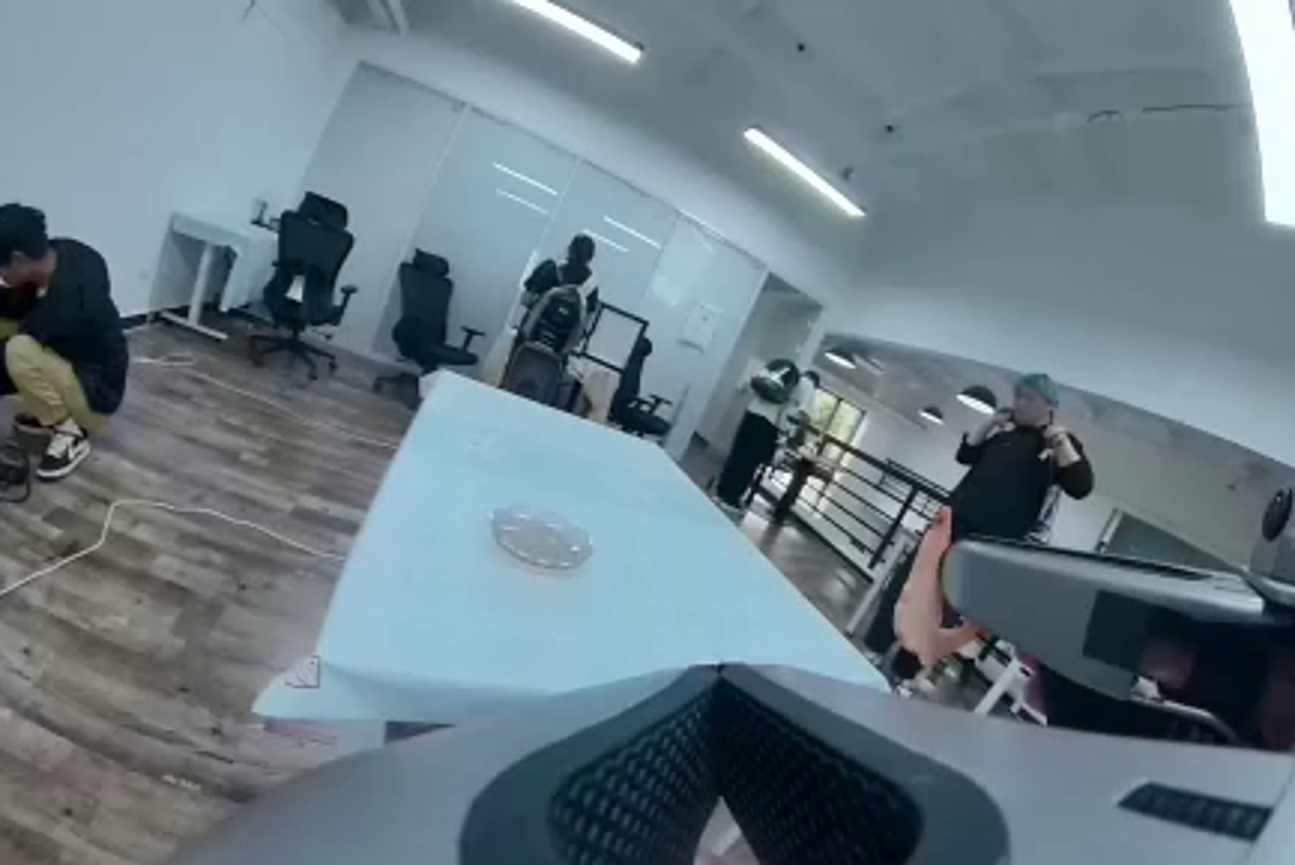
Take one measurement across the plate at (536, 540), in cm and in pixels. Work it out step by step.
Actual size: about 14.2 cm
Edge pixels: (491, 527), (587, 553)
Apparent size = sqrt((587 - 491)^2 + (553 - 527)^2) = 99 px
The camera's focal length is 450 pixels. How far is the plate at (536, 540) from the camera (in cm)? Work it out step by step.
Depth = focal length * actual size / apparent size = 450 * 14.2 / 99 = 64.5 cm
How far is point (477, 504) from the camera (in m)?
0.660
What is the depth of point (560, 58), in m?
2.938
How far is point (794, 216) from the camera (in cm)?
438.0
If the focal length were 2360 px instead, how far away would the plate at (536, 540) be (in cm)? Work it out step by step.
Depth = focal length * actual size / apparent size = 2360 * 14.2 / 99 = 338.5 cm
